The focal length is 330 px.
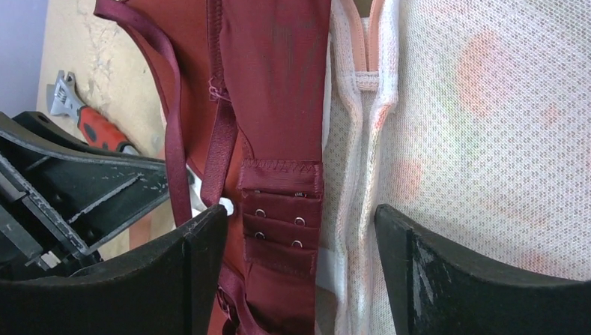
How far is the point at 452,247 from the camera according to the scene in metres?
0.091

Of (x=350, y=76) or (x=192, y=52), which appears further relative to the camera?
(x=192, y=52)

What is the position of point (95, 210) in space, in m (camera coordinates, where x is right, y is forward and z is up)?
(-0.131, 0.214, -0.029)

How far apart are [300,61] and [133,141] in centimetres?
24.4

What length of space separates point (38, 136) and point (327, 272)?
0.641 feet

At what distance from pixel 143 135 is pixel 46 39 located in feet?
0.998

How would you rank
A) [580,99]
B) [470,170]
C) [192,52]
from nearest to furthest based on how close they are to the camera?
[580,99] < [470,170] < [192,52]

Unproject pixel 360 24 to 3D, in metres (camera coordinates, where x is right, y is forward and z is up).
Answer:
(0.028, 0.140, 0.061)

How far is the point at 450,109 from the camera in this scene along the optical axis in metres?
0.135

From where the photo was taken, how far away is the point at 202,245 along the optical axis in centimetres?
11.3

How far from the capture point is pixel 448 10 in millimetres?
129

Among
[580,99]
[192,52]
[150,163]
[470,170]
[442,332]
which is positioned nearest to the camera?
[442,332]

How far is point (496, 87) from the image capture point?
4.88 inches

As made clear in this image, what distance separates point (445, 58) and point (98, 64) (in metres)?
0.366

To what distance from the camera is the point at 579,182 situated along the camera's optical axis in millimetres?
112

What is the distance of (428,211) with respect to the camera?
0.145 meters

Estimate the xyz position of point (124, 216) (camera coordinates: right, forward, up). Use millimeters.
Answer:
(-115, 220, -33)

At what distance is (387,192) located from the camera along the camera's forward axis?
0.505 feet

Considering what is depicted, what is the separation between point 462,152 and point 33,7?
23.76 inches

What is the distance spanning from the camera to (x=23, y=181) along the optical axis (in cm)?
19.3

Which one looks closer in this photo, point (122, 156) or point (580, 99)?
point (580, 99)

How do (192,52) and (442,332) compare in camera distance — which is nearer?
(442,332)

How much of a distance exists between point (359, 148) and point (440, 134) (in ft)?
0.116
